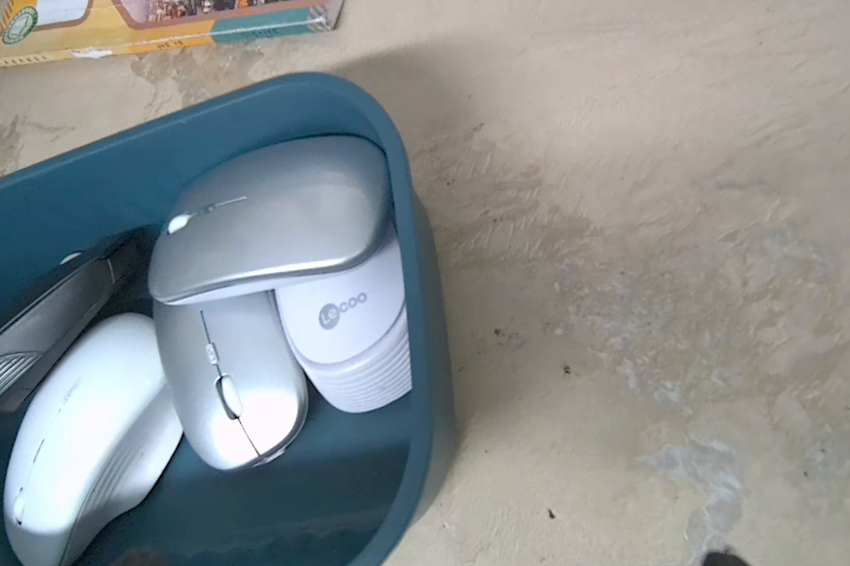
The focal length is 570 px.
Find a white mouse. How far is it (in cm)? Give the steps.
Location: (101, 429)
Opposite edges: (9, 541), (159, 359)
Span in the image = sqrt((159 - 9)**2 + (541 - 359)**2) = 236 px
Actual span ~ 9.9 cm
Depth = focal length * actual span / span in the image = 570 * 9.9 / 236 = 23.9 cm
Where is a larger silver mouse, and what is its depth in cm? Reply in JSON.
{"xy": [235, 380], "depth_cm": 22.9}
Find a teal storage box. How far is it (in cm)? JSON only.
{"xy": [268, 537], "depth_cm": 23.0}
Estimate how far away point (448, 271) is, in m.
0.238
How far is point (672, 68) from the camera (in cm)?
22.8
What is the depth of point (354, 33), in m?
0.289
